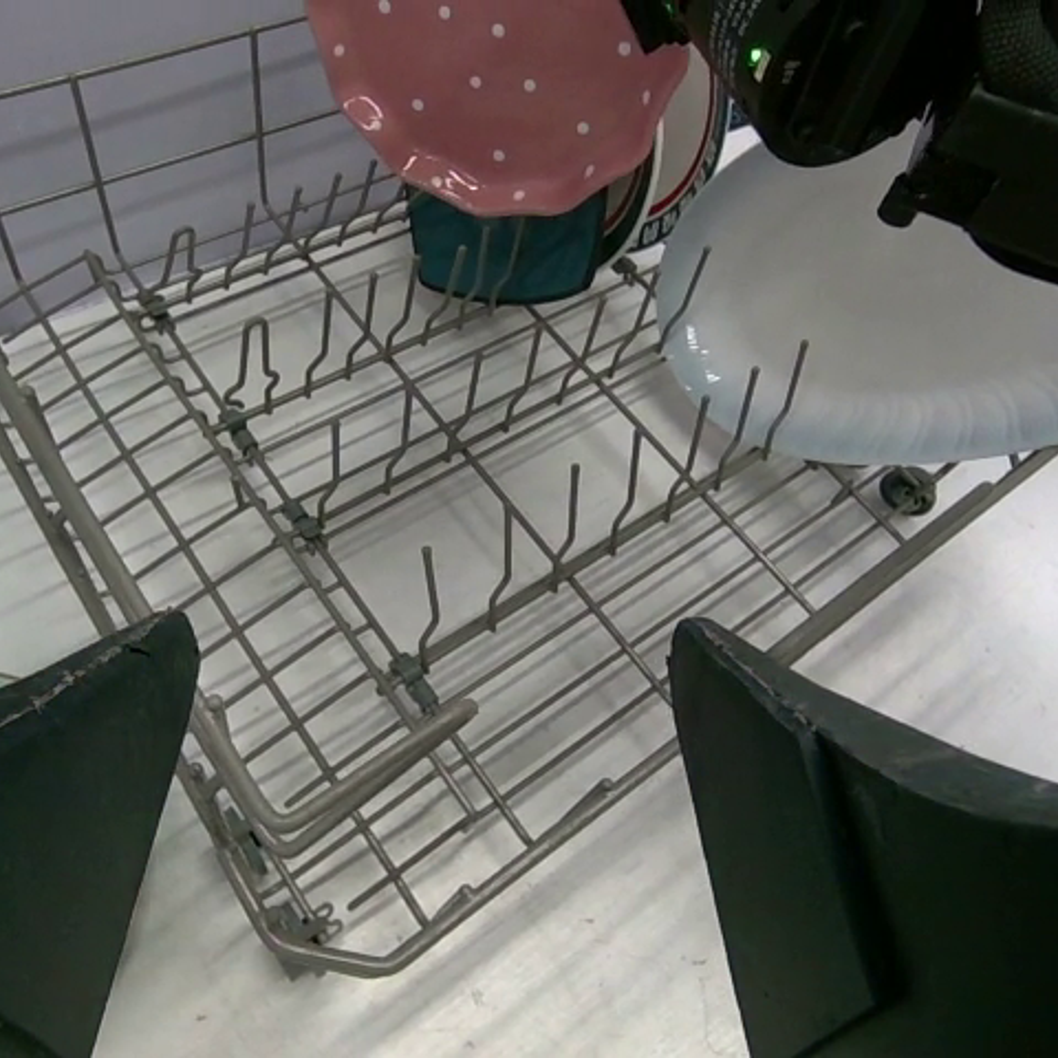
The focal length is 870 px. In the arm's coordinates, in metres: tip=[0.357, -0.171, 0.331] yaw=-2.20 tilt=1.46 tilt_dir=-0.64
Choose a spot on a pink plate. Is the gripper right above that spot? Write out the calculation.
Pink plate: at (508, 109)
Going straight down, the gripper lands at: (362, 930)
Offset right in the picture ≈ 0.041 m
Offset up in the picture ≈ 0.354 m
Picture right, in the arm's axes = (cos(yaw), sin(yaw)) = (cos(-2.20), sin(-2.20)) = (-0.589, -0.808)
Picture up, in the arm's axes = (-sin(yaw), cos(yaw)) = (0.808, -0.589)
Move = offset right · picture right + offset up · picture up = 0.041 · (-0.589, -0.808) + 0.354 · (0.808, -0.589) = (0.262, -0.242) m
New position = tip + move = (0.357, -0.171) + (0.262, -0.242) = (0.619, -0.413) m
Distance to move = √(0.262² + (-0.242)²) = 0.357 m
Lined up (within 0.02 m)? 0.357 ≥ 0.02, so no
